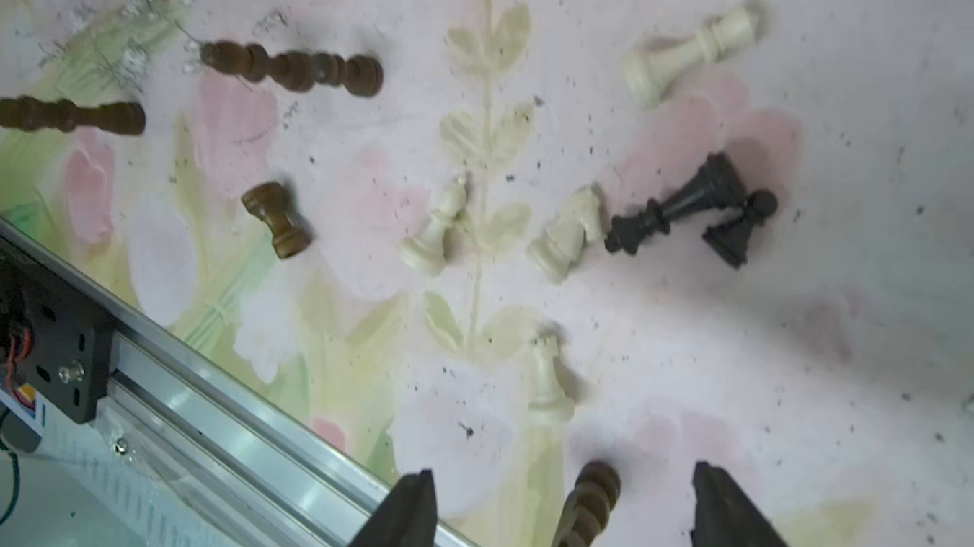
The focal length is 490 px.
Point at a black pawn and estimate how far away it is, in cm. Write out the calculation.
Pixel: (729, 236)
Endpoints: (717, 254), (775, 196)
Span in pixels = sqrt((775 - 717)^2 + (254 - 196)^2) = 82 px
Actual span ≈ 2.4 cm
Distance = focal length * actual span / span in pixels = 490 * 2.4 / 82 = 14.3 cm
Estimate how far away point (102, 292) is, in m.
0.289
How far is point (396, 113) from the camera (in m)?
0.201
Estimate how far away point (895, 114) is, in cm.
13.9
